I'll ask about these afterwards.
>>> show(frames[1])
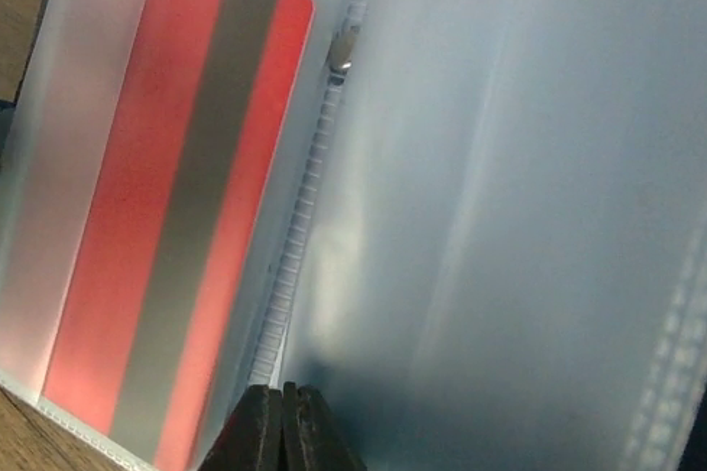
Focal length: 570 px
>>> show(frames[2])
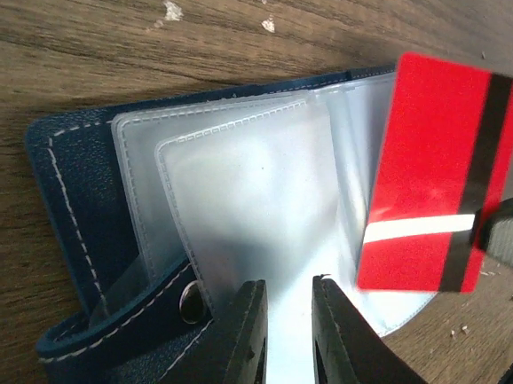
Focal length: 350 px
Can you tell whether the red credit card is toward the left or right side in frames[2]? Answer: Right
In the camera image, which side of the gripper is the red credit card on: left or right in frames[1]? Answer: Left
